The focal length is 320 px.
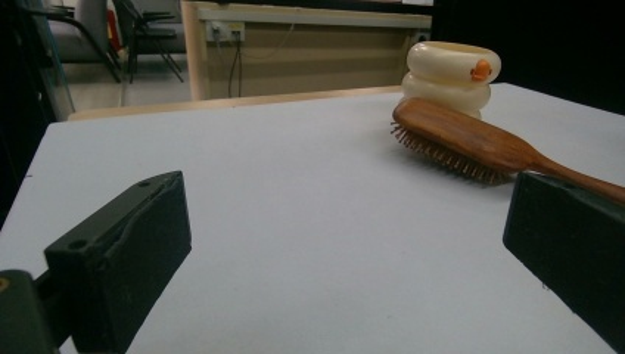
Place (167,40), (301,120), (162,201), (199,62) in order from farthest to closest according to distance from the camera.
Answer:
1. (167,40)
2. (199,62)
3. (301,120)
4. (162,201)

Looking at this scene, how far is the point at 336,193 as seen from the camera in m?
0.267

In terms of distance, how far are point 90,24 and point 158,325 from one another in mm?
3528

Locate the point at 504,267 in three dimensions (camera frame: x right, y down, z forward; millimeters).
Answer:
(124, 58, 205)

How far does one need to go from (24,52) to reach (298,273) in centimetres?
134.9

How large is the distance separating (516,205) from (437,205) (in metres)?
0.173

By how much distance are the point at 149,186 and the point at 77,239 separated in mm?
23

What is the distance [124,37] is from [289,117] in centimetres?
387.1

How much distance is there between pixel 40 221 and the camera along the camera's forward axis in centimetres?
21.0

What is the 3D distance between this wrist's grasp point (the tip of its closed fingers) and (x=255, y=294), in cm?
9.7

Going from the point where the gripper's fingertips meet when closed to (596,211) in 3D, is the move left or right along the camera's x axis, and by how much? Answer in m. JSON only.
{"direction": "right", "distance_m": 0.055}

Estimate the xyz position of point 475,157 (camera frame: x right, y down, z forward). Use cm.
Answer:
(14.4, -1.8, 28.1)

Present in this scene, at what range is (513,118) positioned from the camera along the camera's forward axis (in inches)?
18.87

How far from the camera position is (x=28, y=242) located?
7.64 inches

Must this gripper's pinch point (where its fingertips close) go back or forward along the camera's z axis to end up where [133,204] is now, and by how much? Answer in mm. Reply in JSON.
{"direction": "back", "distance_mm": 42}

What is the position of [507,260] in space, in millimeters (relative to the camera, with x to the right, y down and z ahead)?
(130, 55, 211)

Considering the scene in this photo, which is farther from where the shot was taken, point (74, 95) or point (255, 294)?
point (74, 95)

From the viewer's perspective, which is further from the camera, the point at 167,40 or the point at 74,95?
the point at 167,40

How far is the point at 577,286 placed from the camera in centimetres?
7.7

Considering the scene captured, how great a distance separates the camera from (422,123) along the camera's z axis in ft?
0.994

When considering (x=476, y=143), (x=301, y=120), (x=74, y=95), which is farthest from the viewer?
(x=74, y=95)

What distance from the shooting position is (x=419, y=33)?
183.1cm

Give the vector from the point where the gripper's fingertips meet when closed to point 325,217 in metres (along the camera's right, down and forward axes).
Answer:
(-0.001, 0.028, 0.126)

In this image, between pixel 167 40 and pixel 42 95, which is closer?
pixel 42 95

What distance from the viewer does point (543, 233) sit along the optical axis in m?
0.086

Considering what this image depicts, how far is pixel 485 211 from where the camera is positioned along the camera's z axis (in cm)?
26.0

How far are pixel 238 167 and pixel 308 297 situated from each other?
6.08 inches
